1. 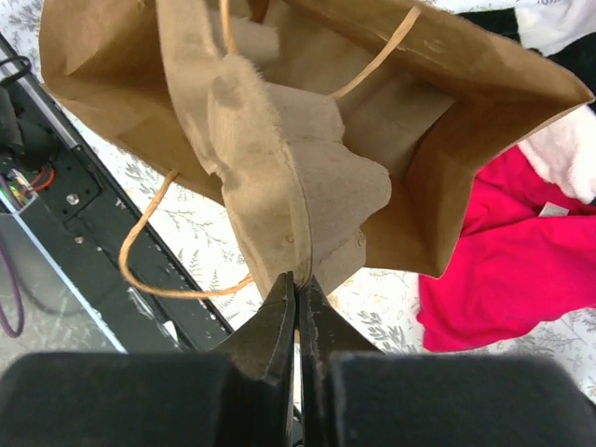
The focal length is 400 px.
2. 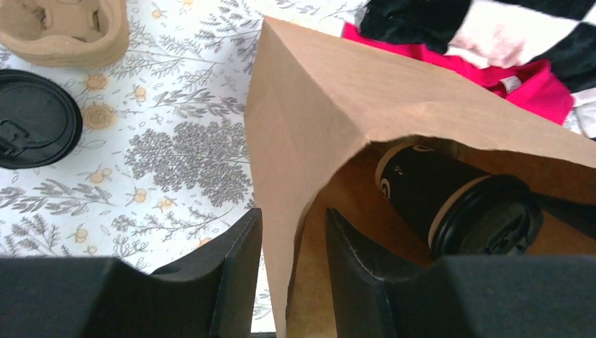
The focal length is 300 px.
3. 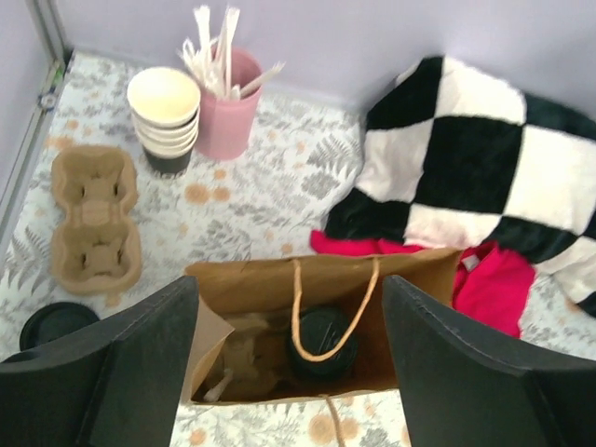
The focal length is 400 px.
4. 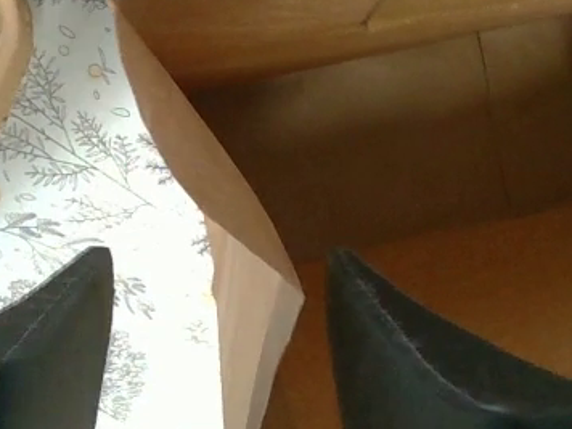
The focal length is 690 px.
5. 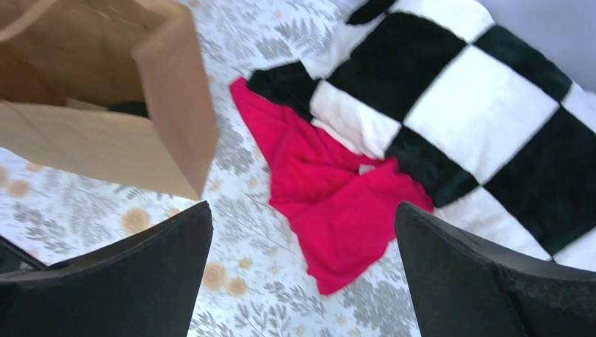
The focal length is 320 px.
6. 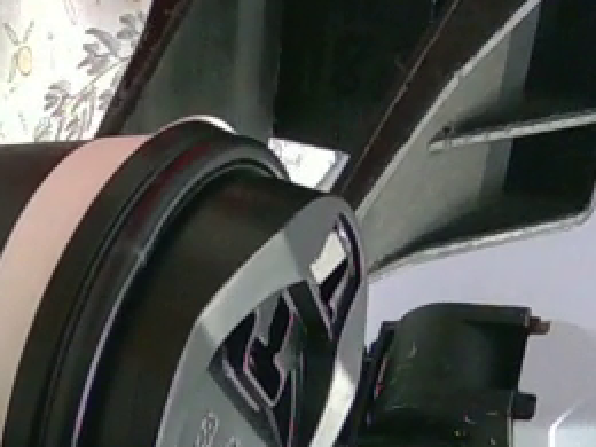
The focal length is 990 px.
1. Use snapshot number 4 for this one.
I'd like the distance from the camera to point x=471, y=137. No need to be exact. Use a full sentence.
Point x=471, y=137 sits 43 centimeters from the camera.
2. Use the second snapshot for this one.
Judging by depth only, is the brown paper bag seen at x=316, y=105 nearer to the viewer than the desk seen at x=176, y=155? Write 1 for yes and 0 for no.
1
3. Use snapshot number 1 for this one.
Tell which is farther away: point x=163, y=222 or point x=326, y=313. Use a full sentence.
From the camera's viewpoint, the farther of point x=163, y=222 and point x=326, y=313 is point x=163, y=222.
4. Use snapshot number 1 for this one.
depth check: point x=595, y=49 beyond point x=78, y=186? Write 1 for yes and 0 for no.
0
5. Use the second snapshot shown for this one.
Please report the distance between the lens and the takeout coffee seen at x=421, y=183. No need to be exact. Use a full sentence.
Measured from the camera, the takeout coffee seen at x=421, y=183 is 25 centimeters away.
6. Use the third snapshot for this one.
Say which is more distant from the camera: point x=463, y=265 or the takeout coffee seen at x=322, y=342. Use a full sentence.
Between point x=463, y=265 and the takeout coffee seen at x=322, y=342, the object deeper in the scene is point x=463, y=265.
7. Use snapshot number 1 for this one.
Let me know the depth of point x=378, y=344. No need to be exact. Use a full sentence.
Along the camera's viewing axis, point x=378, y=344 is 51 centimeters out.
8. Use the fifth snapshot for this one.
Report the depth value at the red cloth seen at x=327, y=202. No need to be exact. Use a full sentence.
The red cloth seen at x=327, y=202 appears at a camera distance of 53 centimeters.
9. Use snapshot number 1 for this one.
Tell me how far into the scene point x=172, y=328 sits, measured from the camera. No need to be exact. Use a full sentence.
From the lens, point x=172, y=328 is about 52 centimeters away.
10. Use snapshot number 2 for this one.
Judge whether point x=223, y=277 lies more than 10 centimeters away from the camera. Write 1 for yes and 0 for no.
0
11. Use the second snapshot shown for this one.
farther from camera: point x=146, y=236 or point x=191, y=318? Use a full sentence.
Of point x=146, y=236 and point x=191, y=318, the more remote from the camera is point x=146, y=236.
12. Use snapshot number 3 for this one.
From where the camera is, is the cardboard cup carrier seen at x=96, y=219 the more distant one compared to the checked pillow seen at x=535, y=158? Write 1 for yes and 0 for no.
0
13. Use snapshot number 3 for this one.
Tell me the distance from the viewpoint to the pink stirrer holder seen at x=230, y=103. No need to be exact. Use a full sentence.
In camera coordinates, the pink stirrer holder seen at x=230, y=103 has a depth of 57 centimeters.
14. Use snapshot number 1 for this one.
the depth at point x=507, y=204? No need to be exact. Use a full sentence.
Judging by eye, point x=507, y=204 is 47 centimeters from the camera.
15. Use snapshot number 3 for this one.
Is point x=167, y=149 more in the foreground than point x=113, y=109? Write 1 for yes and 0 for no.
1
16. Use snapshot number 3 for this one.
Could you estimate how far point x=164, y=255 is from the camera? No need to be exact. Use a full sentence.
Looking through the camera, point x=164, y=255 is about 61 centimeters away.
